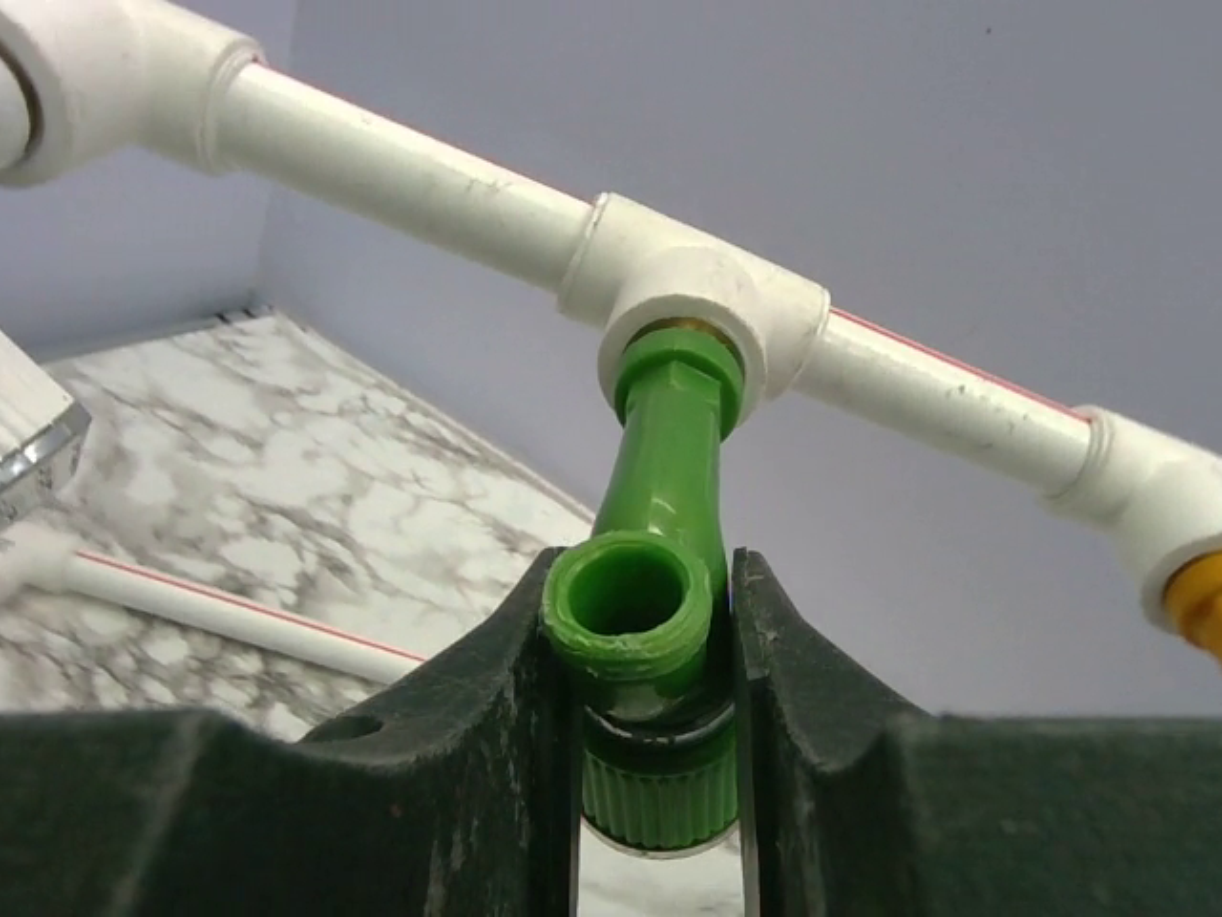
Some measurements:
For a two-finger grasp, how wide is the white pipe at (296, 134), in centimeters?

2.3 centimeters

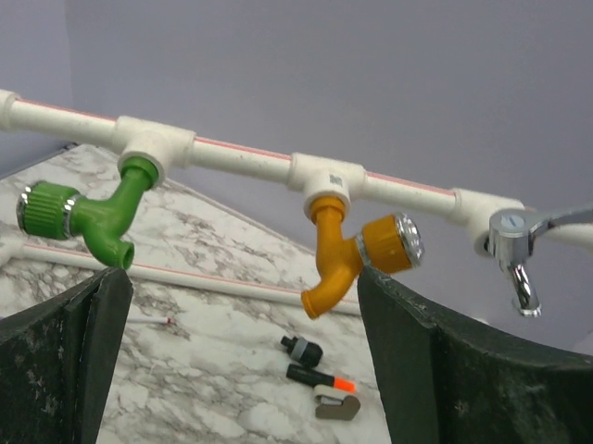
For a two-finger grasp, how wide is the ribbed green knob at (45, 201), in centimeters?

3.3 centimeters

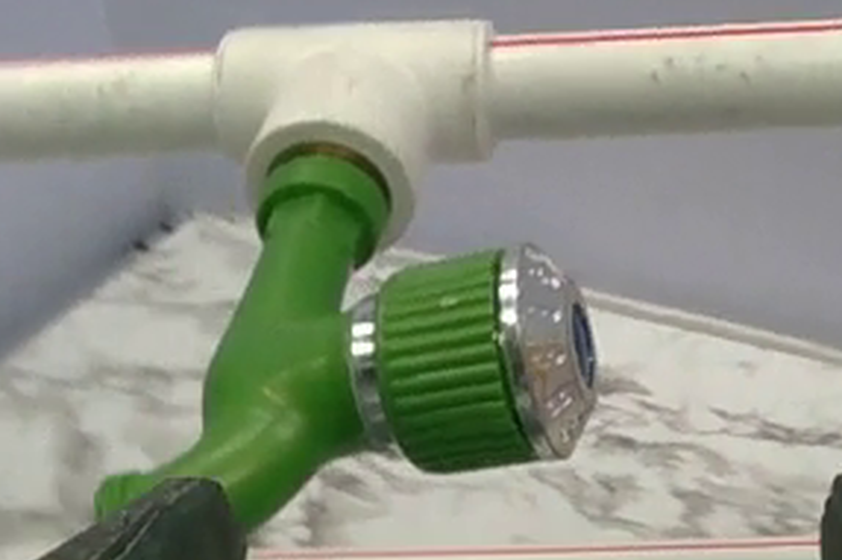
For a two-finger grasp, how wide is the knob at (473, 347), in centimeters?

4.0 centimeters

